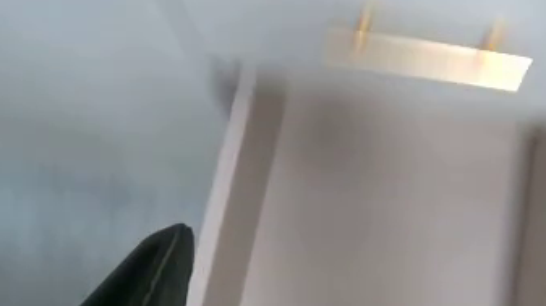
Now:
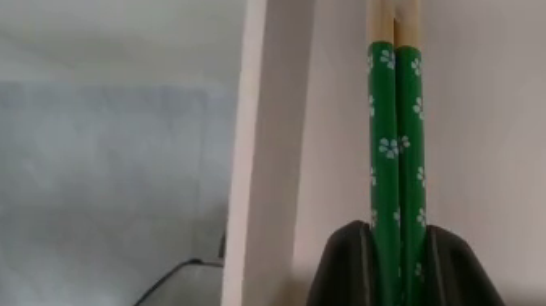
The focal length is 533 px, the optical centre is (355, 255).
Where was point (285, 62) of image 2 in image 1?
[251, 179]
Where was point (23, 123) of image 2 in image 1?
out of view
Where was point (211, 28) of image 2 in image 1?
[182, 138]
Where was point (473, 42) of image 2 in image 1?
[408, 185]
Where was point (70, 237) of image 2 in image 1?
out of view
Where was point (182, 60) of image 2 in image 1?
[144, 159]
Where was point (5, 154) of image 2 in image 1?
out of view
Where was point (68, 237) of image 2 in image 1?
out of view
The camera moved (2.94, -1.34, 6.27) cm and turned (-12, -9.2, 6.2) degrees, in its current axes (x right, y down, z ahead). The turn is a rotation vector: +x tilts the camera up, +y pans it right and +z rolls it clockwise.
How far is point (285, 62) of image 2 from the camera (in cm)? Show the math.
Same point in image 1: (251, 179)
Lens distortion: small
Corrected for the turn = (251, 179) rotated by (12, 9.2, -6.2) degrees = (321, 70)
Parallax in x = 321 - 285 = 36 px
Pixels from centre = 321 - 355 = -34 px
Depth = (focal length * move right - pixels from centre * move ahead) / parallax = (533 * 2.94 - (-34) * 6.27) / 36 = (1567.02 - (-213.18)) / 36 = 1780.2 / 36 = 49.5 cm
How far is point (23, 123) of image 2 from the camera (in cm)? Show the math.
Same point in image 1: out of view, so can't triangulate
Estimated depth ~ 108.9 cm
